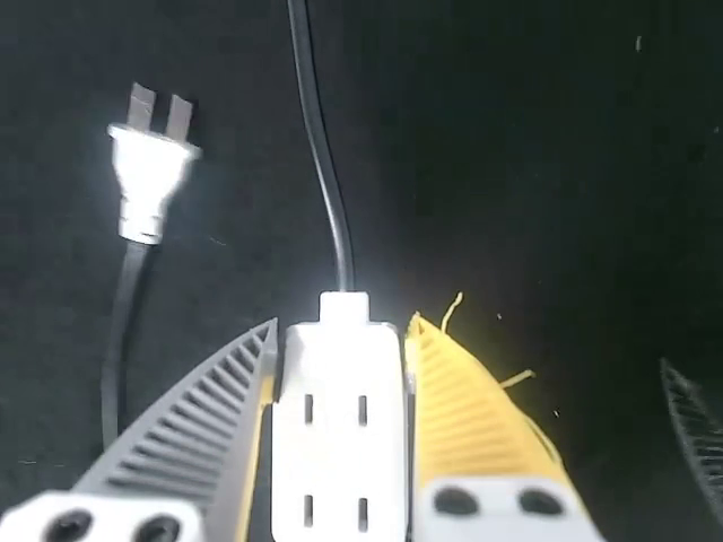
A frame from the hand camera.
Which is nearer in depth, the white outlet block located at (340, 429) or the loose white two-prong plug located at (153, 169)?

white outlet block

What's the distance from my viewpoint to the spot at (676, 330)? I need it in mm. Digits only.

209

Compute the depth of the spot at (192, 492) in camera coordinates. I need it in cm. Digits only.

7.8

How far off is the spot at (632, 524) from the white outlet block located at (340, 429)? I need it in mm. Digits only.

206

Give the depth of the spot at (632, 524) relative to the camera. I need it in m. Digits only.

0.245

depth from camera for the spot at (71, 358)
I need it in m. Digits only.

0.209

